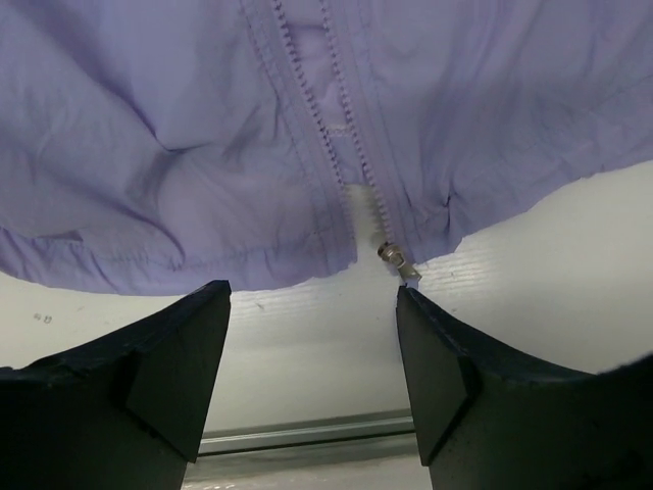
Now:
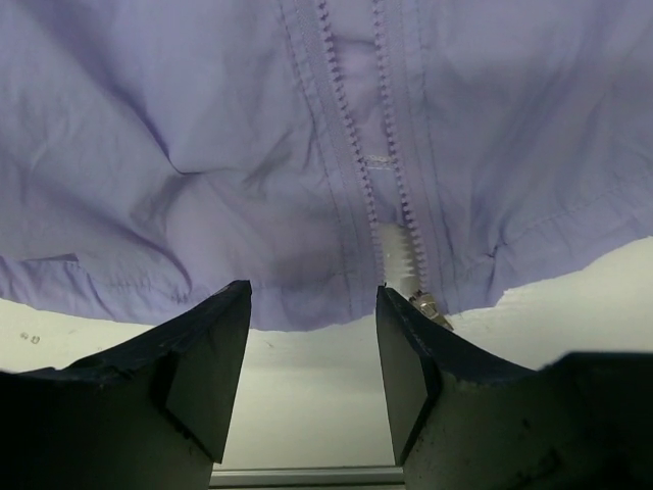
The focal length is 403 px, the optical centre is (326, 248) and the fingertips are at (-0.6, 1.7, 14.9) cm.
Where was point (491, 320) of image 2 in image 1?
[454, 266]
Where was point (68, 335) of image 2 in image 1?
[77, 312]
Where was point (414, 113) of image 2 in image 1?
[364, 84]
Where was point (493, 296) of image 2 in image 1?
[452, 242]
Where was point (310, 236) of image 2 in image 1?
[285, 201]
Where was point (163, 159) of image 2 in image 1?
[151, 139]
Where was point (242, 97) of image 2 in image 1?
[214, 79]
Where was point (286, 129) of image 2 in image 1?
[254, 105]
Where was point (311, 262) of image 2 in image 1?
[288, 224]
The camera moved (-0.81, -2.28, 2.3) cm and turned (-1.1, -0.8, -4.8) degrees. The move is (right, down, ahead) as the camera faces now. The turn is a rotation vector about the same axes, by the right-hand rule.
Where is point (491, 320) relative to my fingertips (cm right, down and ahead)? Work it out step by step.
Same point in image 1: (454, 266)
Lens distortion: small
With the camera's turn undone = (454, 266) rotated by (1.1, 0.8, 4.8) degrees = (458, 269)
Parallax in y = 269 − 320 = -51 px
Pixels from centre = 269 − 248 = 21 px
Depth = (focal length × move down − pixels from centre × move ahead) / parallax = (403 × (-2.28) − 21 × 2.3) / (-51) = (-918.84 − 48.3) / (-51) = -967.14 / (-51) = 19.0 cm
Right of the camera = (x − centre x) × depth / focal length = (491 − 326) × 19.0 / 403 = 7.8 cm
Down from the camera = (y − centre y) × depth / focal length = (320 − 248) × 19.0 / 403 = 3.4 cm
Offset = (right, down, depth) − fingertips = (7.8, 3.4, 19.0) − (-0.6, 1.7, 14.9) = (8.4, 1.7, 4.1) cm
Is that point where the fingertips would close? no
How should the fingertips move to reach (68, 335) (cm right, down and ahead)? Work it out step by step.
Same point in image 1: (77, 312)
Lens distortion: small
With the camera's turn undone = (77, 312) rotated by (1.1, 0.8, 4.8) degrees = (81, 283)
Parallax in y = 283 − 335 = -52 px
Pixels from centre = 283 − 248 = 35 px
Depth = (focal length × move down − pixels from centre × move ahead) / parallax = (403 × (-2.28) − 35 × 2.3) / (-52) = (-918.84 − 80.5) / (-52) = -999.34 / (-52) = 19.2 cm
Right of the camera ≈ -12.5 cm
Down from the camera ≈ 4.2 cm
Offset = (right, down, depth) − fingertips = (-12.5, 4.2, 19.2) − (-0.6, 1.7, 14.9) = (-11.9, 2.5, 4.3) cm
Is that point where the fingertips would close? no
